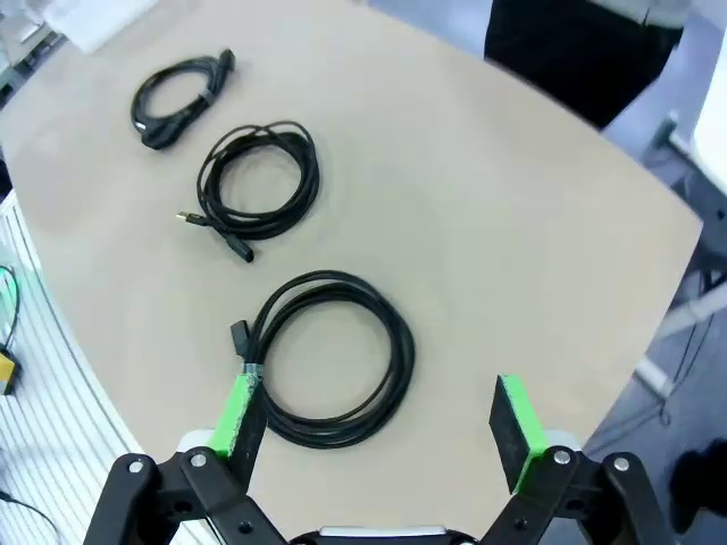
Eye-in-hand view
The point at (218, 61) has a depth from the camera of 485 mm.
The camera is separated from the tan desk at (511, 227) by 388 mm.
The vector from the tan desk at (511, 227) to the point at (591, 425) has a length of 204 mm.
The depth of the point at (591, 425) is 319 mm.
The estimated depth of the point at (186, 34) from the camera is 562 mm.
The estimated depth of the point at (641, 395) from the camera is 1059 mm.
